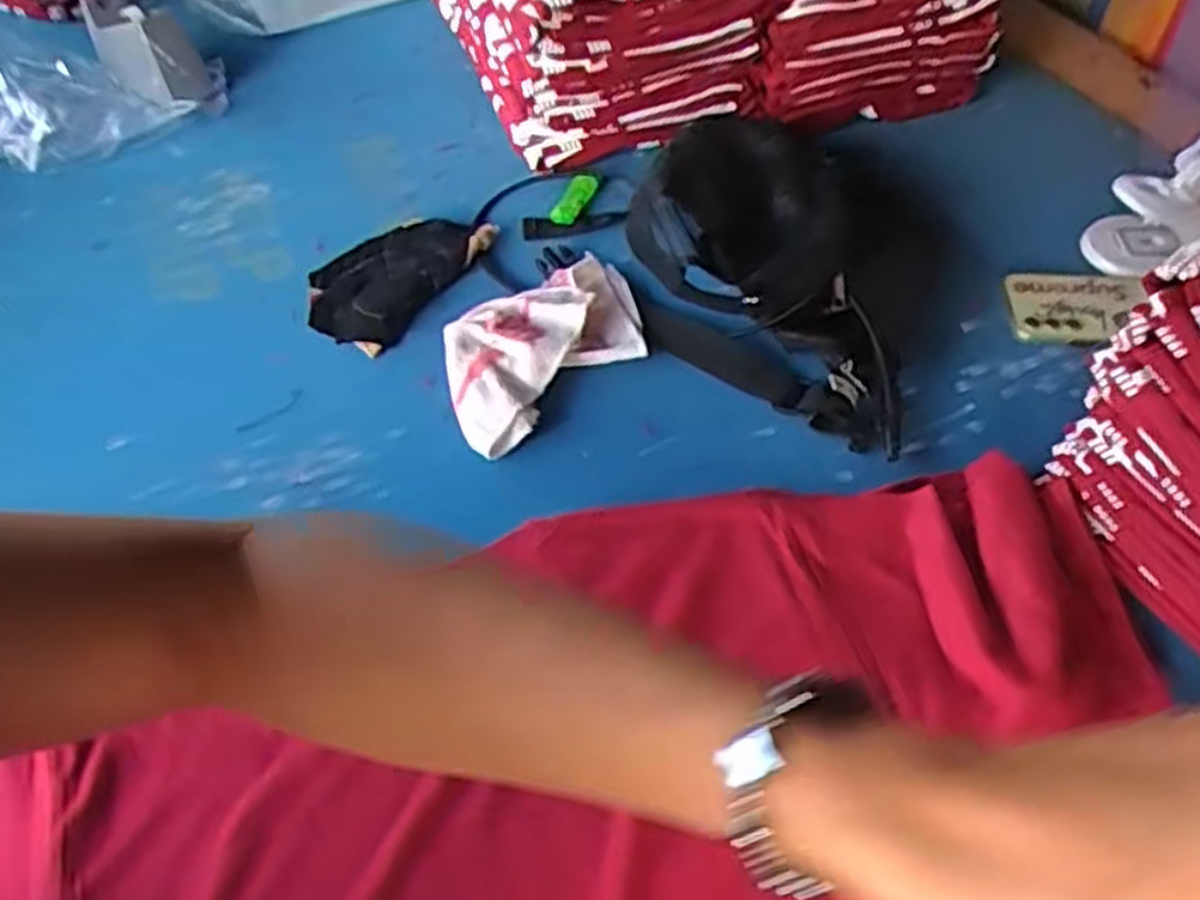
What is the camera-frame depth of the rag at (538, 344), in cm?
76.1
